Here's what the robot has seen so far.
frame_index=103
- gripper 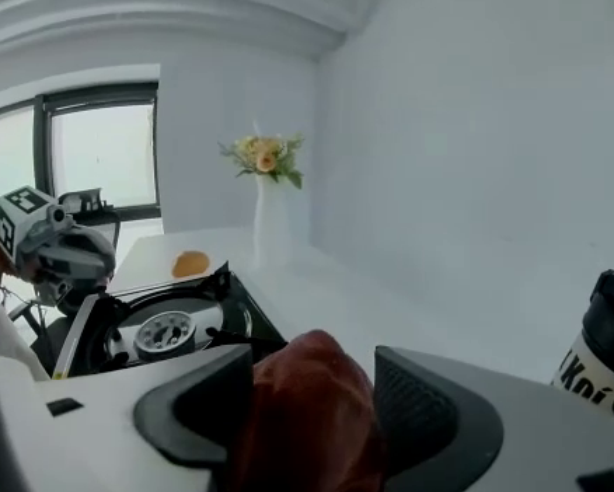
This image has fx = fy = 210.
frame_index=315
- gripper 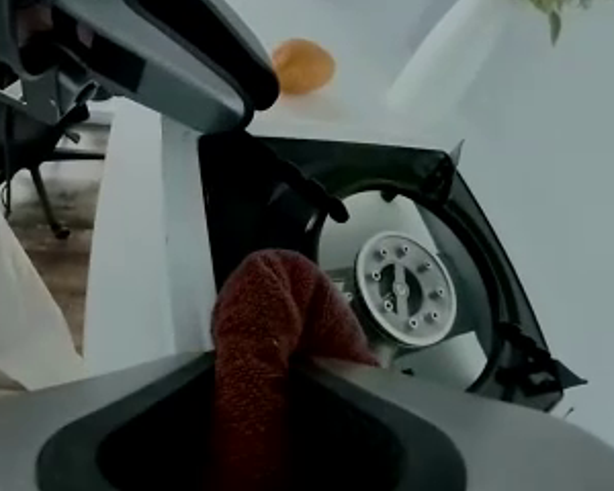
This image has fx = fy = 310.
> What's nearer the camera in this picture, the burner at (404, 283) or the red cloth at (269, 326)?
the red cloth
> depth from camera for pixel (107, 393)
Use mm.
68mm
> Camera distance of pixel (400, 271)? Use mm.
192mm
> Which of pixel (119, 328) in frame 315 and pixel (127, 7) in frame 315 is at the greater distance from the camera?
pixel (119, 328) in frame 315
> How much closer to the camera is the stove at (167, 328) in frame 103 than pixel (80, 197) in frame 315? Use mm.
929mm
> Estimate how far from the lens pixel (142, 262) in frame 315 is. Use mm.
202mm
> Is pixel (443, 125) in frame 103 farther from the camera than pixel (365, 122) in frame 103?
no
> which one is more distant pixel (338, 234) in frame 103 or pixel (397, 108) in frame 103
pixel (338, 234) in frame 103
